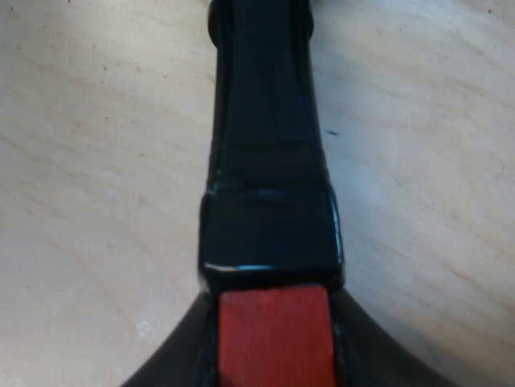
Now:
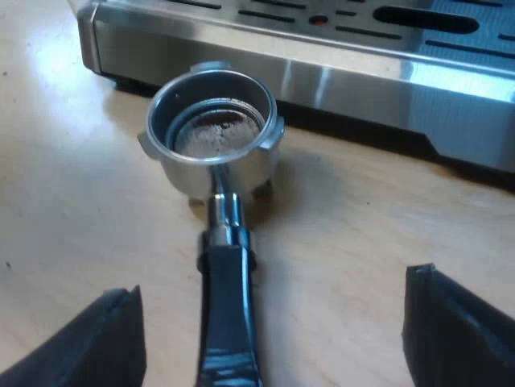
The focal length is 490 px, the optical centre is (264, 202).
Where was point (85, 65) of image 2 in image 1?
out of view
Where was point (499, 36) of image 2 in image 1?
out of view
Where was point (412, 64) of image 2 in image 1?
out of view
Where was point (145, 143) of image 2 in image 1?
out of view
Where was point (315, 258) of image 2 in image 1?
[415, 105]
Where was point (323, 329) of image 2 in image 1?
[437, 212]
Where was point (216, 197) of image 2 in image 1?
out of view
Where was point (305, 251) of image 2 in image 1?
[399, 94]
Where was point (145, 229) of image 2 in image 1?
[144, 49]
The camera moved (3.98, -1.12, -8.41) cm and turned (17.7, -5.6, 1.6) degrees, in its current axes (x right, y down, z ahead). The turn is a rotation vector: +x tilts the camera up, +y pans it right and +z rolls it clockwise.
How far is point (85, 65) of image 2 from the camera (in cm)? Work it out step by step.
Same point in image 1: out of view, so can't triangulate
Depth ≈ 33.9 cm
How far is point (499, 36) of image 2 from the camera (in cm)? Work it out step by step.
Same point in image 1: out of view, so can't triangulate
Depth ≈ 25.0 cm
